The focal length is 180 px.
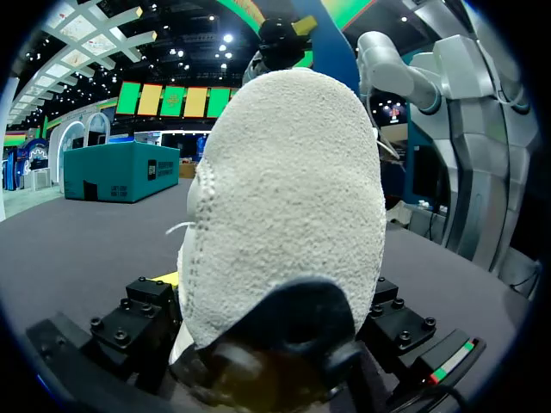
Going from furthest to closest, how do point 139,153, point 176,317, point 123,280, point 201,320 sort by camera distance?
1. point 139,153
2. point 123,280
3. point 176,317
4. point 201,320

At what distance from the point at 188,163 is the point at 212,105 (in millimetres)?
2534

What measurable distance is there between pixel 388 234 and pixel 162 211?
1.439ft

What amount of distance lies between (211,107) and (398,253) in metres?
5.352

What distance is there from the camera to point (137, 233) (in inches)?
7.82

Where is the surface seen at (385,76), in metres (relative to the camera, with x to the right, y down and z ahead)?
(0.302, -0.340, 0.312)

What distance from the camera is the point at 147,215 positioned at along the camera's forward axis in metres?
0.274

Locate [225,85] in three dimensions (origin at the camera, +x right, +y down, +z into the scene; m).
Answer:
(-1.266, -3.487, 4.338)

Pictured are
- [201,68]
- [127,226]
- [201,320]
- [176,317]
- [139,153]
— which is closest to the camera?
[201,320]

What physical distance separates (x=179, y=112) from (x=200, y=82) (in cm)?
109.2

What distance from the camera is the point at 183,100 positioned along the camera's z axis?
411.5cm

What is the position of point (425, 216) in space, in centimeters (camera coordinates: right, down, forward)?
(95.6, 6.3, 81.3)

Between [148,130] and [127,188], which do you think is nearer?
[127,188]

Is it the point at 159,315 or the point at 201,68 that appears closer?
the point at 159,315

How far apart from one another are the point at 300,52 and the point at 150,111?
562.5 cm

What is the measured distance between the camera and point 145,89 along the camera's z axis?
11.993ft

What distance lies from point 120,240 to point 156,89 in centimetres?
591.6

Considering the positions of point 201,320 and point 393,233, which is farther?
point 393,233

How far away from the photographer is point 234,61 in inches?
163.89

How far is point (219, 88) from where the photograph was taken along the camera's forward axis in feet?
14.091

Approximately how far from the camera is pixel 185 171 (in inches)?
114.57

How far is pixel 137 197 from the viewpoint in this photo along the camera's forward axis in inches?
13.70

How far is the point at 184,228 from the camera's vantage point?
9.62 inches
